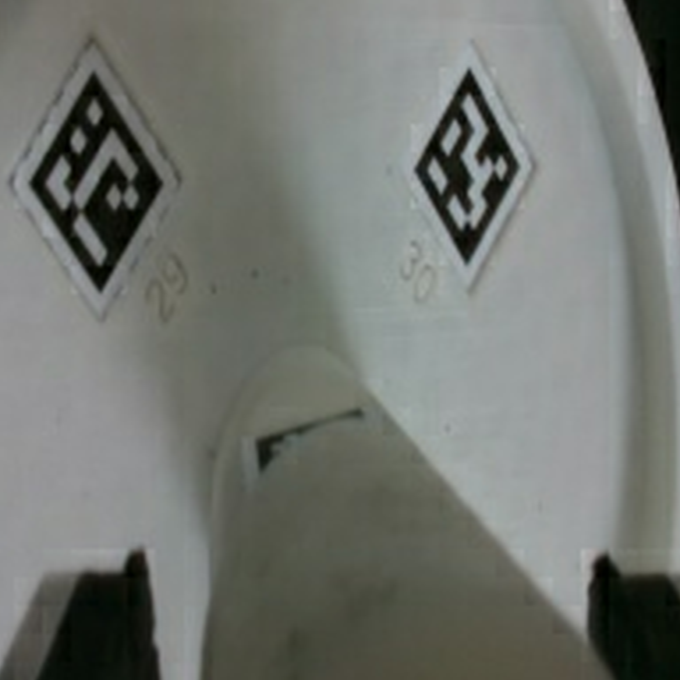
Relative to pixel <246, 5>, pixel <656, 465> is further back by 3.0 centimetres.
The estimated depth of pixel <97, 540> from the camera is 12.8 centimetres.
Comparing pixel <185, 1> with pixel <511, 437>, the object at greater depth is pixel <511, 437>.
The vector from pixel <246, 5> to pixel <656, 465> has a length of 12.9 centimetres.
